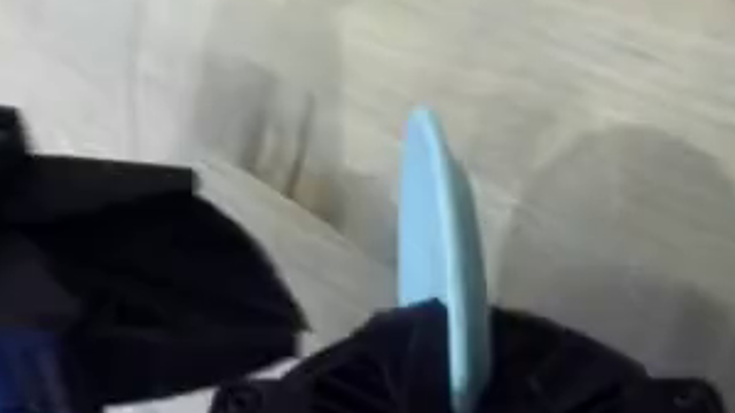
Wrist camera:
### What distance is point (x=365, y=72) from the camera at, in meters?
0.355 m.

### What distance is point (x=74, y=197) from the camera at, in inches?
11.2 in.

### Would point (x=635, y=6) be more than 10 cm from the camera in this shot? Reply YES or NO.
YES.

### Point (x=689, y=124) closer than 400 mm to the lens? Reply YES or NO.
YES.

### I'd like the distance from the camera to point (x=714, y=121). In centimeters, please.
24.7 cm.

